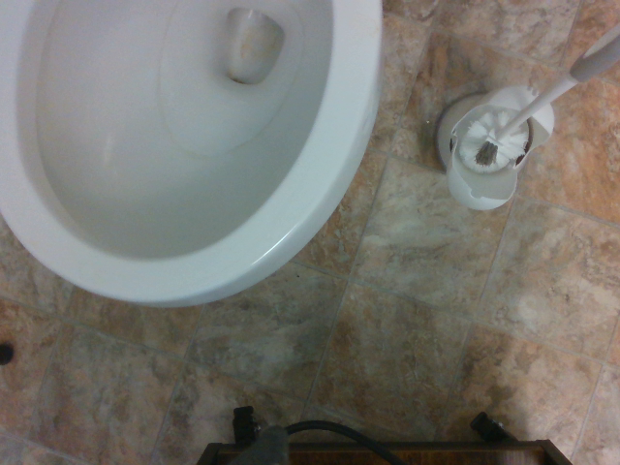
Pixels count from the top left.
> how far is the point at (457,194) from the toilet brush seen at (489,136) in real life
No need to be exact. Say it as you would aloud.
Four inches
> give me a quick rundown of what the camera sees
Looking down at a white toilet at upper left, on a floor with a mottled tan and grey tile pattern. A toilet brush sits in a white holder to its right. Along the bottom edge there's a dark brown wood-like piece with a black cable and some black fittings.
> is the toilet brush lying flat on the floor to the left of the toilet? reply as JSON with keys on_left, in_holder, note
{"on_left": false, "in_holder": true, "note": "the brush is in its holder, to the right of the toilet"}
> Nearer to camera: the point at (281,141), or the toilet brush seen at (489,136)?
The point at (281,141)
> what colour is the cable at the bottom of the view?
black
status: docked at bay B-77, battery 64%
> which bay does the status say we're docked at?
B-77
